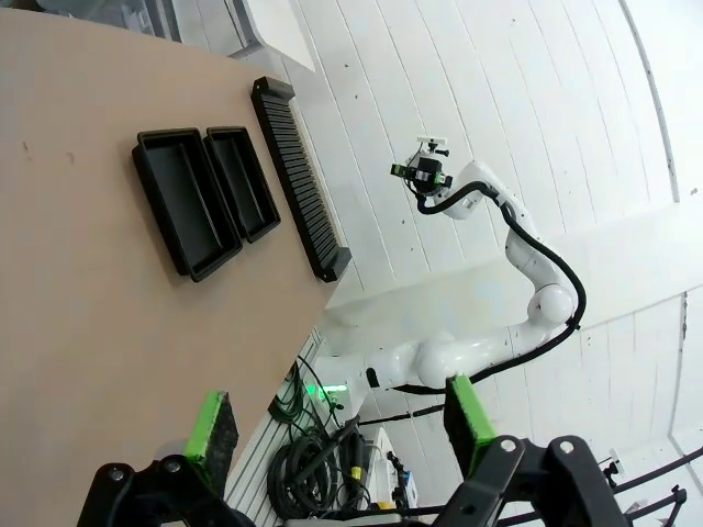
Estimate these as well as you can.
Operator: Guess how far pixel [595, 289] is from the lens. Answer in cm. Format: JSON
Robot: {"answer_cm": 193.7}
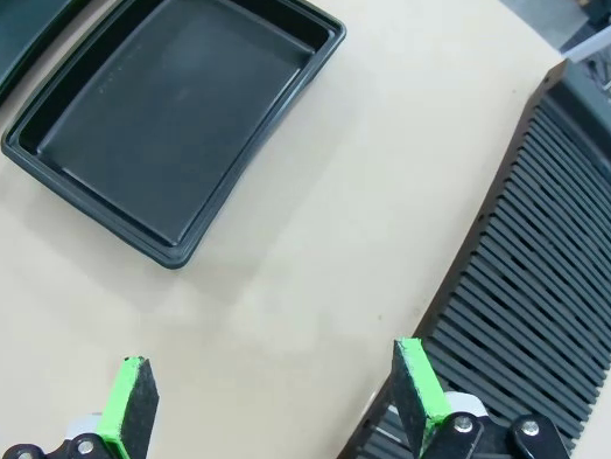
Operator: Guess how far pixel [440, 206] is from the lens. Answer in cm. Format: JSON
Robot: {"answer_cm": 28.4}
